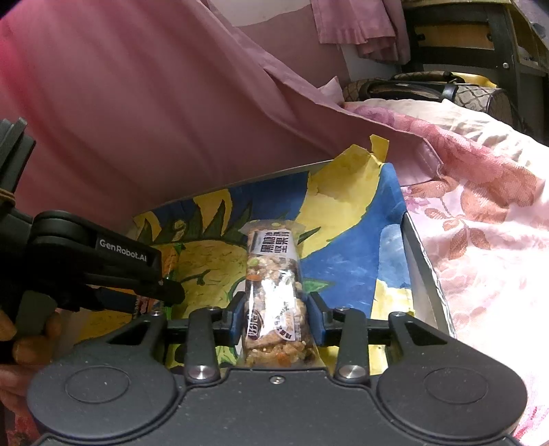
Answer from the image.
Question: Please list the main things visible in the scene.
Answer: Black gripper, clear packet, lined tray, pink fabrics, dark furniture

Question: Distance of pixel <160, 155> from the lens (cm)? Leave out the unit.
Answer: 32.4

Question: what is distance of pixel <102, 313> to the camera
Give it in cm. Leave out the unit.
Answer: 24.2

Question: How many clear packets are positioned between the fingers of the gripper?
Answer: There is one clear packet between the fingers of the gripper.

Question: What depth would a depth sensor at the camera report for the point near <429, 91> (cm)? Leave out the unit.
Answer: 31.1

Question: Depth estimate for pixel <201, 50>, please. Give it in cm. Leave out the unit.
Answer: 25.2

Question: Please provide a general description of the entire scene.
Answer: A black gripper is positioned around a clear packet with a printed label and brownish contents, above a tray with a blue and yellow lining decorated with green leaf shapes. Plain pink fabric hangs behind the tray on the left, and pale pink patterned fabric lies to the right. A dark piece of furniture stands in the upper right background.

